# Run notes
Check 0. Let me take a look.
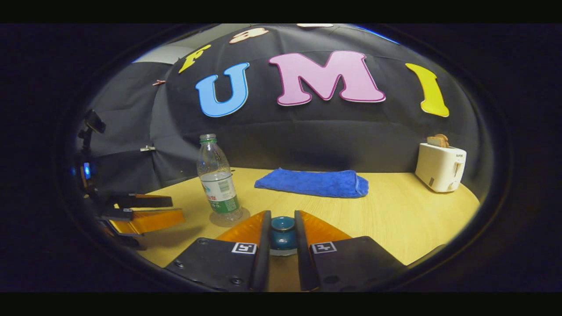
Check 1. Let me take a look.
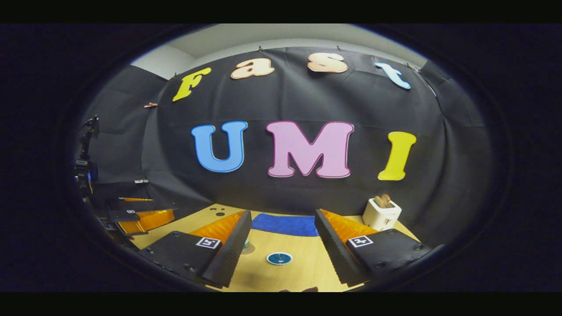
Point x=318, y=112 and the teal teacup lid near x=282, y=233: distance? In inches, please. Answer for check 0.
16.6 inches
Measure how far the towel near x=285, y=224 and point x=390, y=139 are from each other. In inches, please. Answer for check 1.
28.7 inches
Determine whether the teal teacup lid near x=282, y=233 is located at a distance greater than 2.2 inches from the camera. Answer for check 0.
yes
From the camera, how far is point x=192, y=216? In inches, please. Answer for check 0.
10.1 inches
